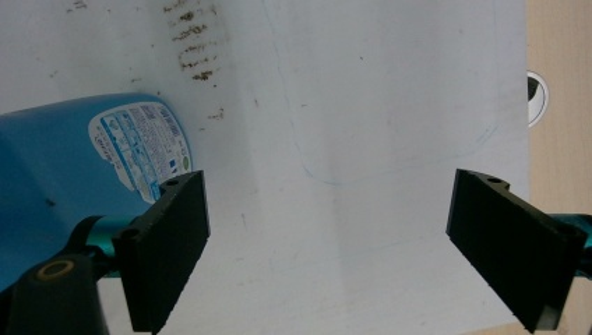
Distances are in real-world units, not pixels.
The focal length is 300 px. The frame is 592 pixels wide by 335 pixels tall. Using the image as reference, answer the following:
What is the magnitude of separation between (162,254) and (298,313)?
267mm

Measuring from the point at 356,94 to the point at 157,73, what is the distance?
0.164 metres

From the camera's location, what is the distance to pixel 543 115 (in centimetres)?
27.9

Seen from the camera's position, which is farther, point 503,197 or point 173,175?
point 173,175

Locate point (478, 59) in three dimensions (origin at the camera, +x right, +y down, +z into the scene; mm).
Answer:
(152, -89, 250)

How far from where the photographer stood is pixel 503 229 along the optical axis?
7.9cm

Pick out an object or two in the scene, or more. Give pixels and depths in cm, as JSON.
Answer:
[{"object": "bottle", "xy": [56, 173], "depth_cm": 11.6}]

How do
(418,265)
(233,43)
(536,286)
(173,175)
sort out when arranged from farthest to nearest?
(418,265)
(233,43)
(173,175)
(536,286)

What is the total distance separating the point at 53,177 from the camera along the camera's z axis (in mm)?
114

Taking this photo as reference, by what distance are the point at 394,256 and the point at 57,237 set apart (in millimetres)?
266

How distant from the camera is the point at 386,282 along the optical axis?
0.300 m

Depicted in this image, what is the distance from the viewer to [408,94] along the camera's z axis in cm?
25.6

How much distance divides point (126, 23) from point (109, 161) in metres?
0.143

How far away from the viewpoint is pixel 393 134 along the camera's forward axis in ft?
0.865

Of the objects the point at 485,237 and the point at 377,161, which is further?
the point at 377,161

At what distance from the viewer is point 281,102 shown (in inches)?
9.99

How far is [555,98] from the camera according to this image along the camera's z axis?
10.94 inches

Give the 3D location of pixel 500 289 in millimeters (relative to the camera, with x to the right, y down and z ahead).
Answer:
(55, 33, 80)
